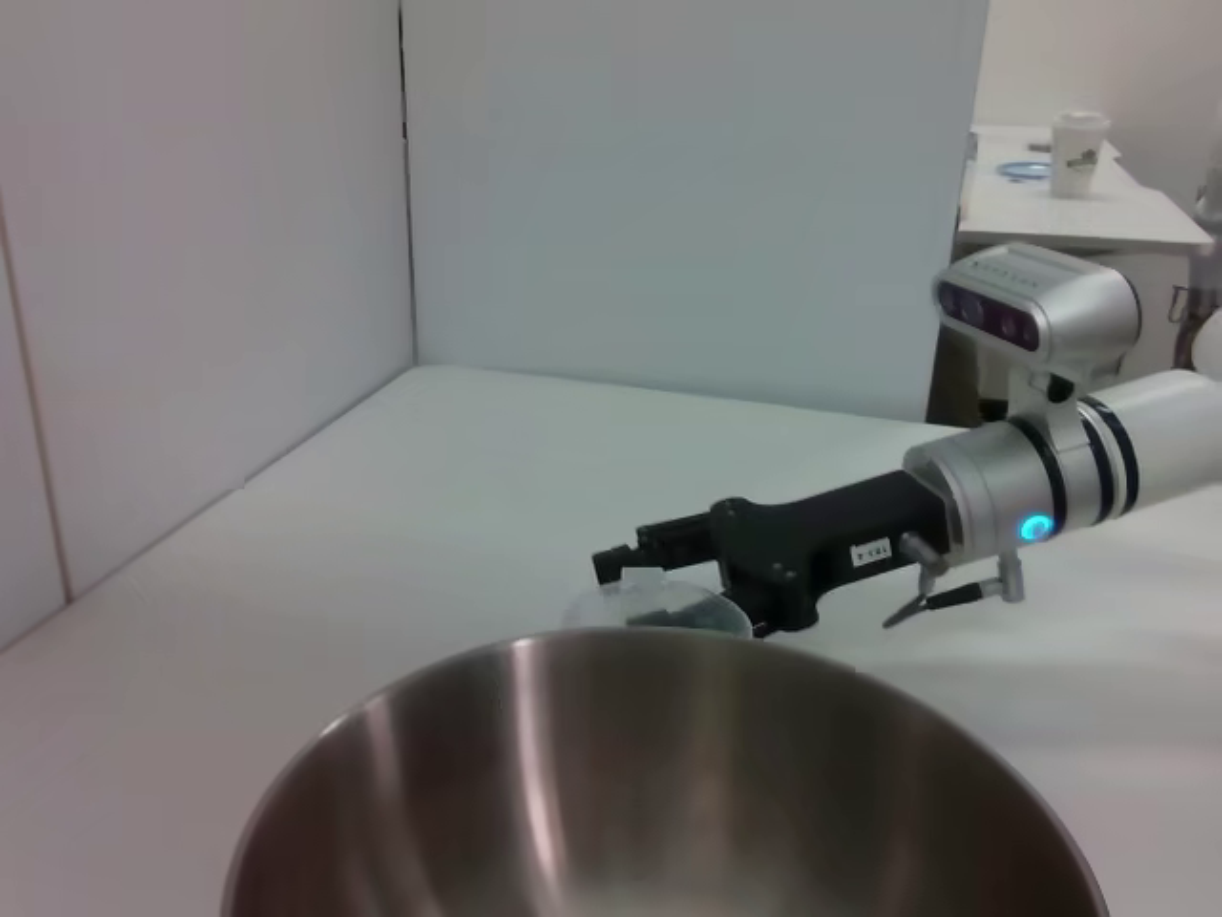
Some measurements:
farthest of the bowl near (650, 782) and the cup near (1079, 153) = cup
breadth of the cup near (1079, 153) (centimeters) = 6.9
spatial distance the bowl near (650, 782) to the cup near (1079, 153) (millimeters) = 1650
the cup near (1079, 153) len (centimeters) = 12.6
